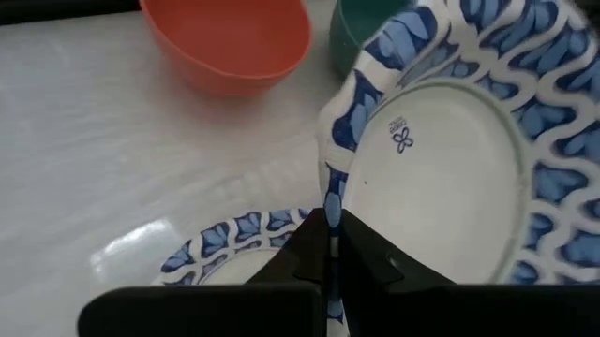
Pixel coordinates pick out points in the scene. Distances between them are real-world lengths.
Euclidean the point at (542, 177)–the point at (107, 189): 29.8 cm.
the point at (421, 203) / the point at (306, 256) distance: 9.3 cm.
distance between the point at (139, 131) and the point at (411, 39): 25.7 cm.
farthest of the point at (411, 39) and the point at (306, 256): The point at (411, 39).
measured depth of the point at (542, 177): 15.7 cm.
